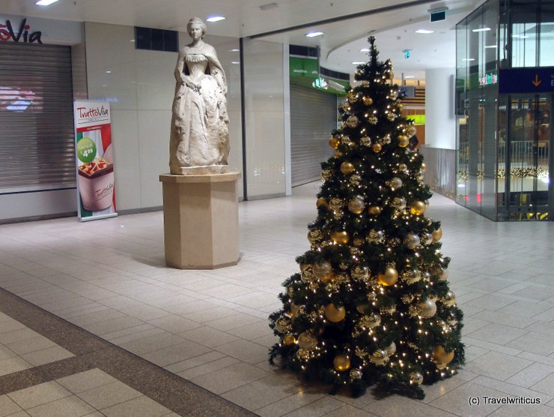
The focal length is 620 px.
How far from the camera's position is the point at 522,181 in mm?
10898

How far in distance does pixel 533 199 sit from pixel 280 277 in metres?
6.11

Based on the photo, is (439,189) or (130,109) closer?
(130,109)

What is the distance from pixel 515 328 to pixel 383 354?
182 centimetres

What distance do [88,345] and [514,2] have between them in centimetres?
907

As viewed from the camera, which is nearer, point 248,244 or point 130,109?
point 248,244

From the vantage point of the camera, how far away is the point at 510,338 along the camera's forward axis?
468 centimetres

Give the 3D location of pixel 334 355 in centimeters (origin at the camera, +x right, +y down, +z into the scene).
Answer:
(35, 91, 386)

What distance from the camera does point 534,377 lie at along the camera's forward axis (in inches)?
154

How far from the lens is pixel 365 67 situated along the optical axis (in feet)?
12.8

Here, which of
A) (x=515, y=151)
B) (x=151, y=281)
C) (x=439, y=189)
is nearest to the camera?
(x=151, y=281)

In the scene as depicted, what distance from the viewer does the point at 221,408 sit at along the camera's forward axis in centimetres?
359

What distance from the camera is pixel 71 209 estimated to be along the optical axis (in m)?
12.8

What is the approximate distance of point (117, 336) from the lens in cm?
497

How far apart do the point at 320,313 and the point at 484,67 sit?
29.1 ft

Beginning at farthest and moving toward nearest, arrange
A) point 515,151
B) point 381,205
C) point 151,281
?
point 515,151 → point 151,281 → point 381,205

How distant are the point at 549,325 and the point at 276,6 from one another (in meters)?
7.95

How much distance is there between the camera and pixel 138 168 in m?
13.0

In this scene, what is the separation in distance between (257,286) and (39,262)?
330 cm

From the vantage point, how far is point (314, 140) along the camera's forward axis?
22.1 m

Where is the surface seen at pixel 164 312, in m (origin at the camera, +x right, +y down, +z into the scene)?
(-1.02, 0.94, 5.63)

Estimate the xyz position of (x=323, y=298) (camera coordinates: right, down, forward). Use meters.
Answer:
(0.28, 0.55, 3.80)

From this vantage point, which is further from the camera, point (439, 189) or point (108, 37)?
point (439, 189)
